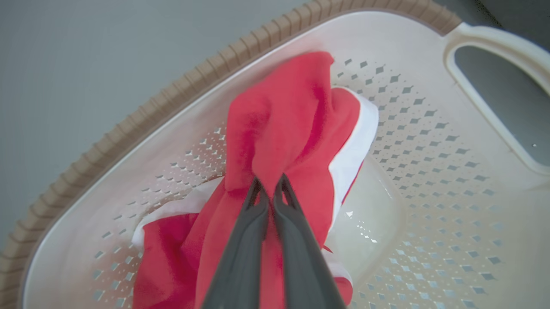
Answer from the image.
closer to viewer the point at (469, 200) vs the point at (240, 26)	The point at (469, 200).
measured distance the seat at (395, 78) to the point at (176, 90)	Not in this picture.
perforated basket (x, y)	(429, 141)
